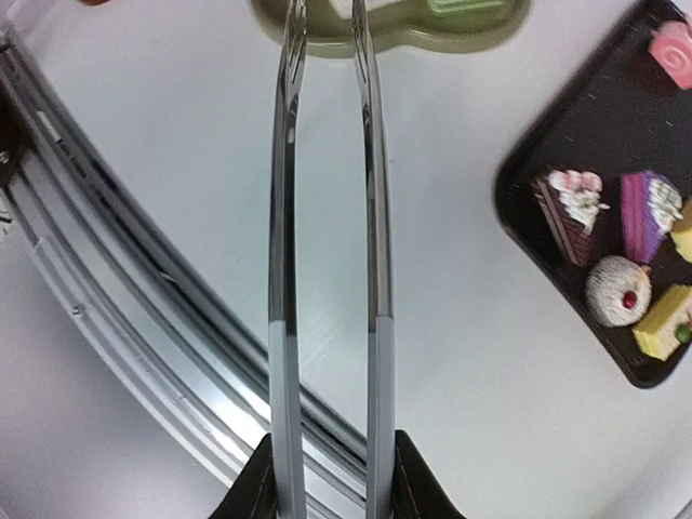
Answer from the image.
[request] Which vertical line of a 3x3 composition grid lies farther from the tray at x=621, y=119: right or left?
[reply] left
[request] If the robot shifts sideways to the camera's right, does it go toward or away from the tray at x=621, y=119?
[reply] toward
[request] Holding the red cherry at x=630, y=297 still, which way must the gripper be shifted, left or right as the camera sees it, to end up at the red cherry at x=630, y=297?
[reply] right
